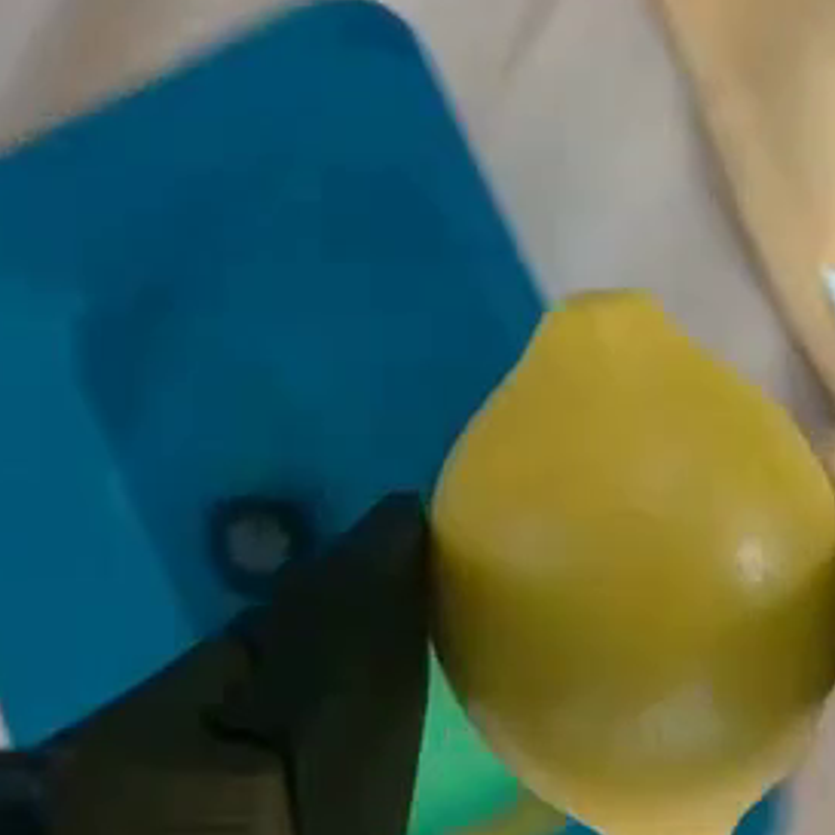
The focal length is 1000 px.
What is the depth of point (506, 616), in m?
0.089
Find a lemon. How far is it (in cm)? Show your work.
Pixel: (637, 530)
Edge pixels: (460, 444), (814, 720)
Span in pixels = sqrt((814 - 460)**2 + (720 - 444)**2) = 449 px
True span ~ 4.2 cm
Distance from the camera = focal length * true span / span in pixels = 1000 * 4.2 / 449 = 9.4 cm
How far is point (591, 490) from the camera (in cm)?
8.8
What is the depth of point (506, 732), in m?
0.093
